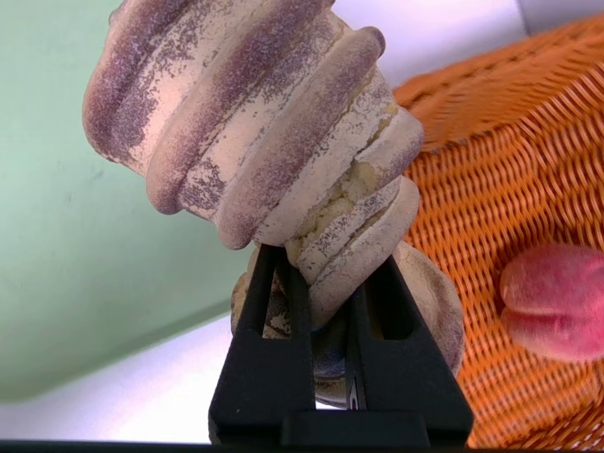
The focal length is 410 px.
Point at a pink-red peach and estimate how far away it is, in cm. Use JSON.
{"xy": [568, 302], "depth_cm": 22.6}
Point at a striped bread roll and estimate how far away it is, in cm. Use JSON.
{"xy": [265, 120], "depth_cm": 7.9}
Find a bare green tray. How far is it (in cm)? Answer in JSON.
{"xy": [2, 188], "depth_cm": 23.7}
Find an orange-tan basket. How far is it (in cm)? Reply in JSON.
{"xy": [555, 157], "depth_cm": 28.1}
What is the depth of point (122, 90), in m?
0.082
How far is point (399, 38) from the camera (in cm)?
28.1
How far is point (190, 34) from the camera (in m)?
0.077
